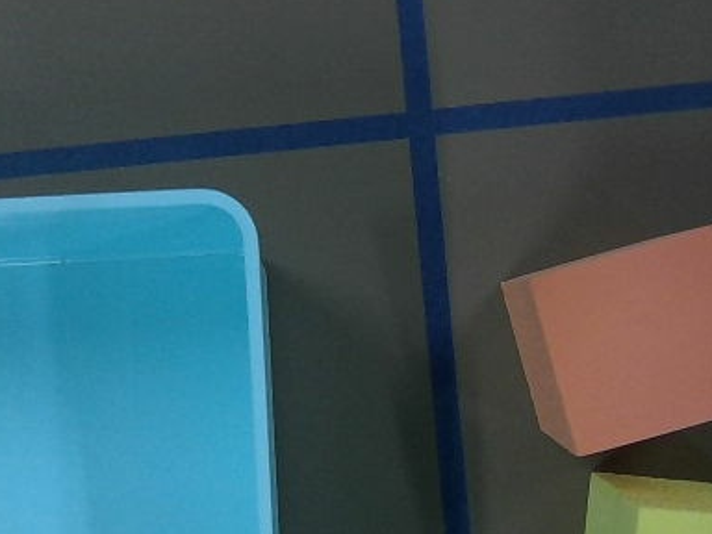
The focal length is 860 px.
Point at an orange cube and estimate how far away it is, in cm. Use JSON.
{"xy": [633, 343], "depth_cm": 27.6}
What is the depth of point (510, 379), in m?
0.335
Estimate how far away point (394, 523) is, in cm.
33.9
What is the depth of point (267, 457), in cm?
24.8
